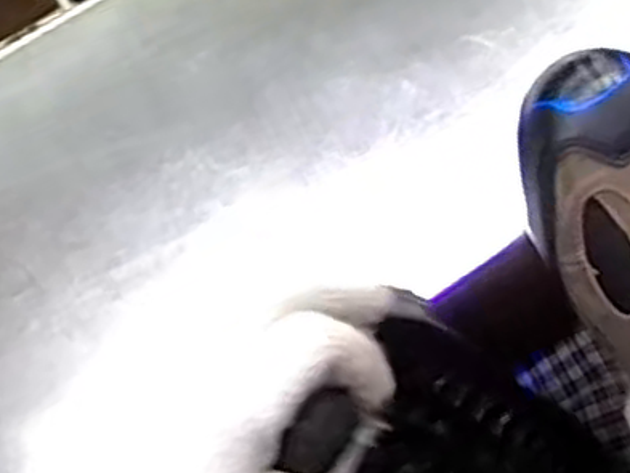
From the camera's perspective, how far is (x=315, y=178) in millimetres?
544

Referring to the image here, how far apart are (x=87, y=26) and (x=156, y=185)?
9.4cm

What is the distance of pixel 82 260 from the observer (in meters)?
0.546

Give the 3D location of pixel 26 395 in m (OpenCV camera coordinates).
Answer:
(-0.133, 0.074, 0.528)

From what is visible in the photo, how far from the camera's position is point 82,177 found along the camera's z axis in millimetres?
559

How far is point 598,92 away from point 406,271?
0.149 m

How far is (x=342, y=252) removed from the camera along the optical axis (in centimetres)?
52.6

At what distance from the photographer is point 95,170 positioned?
0.560m

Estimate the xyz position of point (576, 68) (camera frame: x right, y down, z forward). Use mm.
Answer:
(102, -66, 411)

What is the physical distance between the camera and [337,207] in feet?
1.759

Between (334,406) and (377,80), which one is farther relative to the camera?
(377,80)

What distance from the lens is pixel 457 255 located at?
1.686 ft

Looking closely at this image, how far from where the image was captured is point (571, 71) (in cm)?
41.0

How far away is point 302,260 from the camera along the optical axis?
0.527 metres

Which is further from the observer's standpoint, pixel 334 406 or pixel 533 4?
pixel 533 4

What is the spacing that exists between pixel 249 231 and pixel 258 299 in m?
0.036

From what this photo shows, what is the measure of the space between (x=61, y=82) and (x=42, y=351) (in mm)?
139

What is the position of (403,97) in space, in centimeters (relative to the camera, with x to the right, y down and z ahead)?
(4.6, -7.2, 55.3)

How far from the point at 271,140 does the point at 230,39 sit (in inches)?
2.45

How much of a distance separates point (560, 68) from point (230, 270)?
196 millimetres
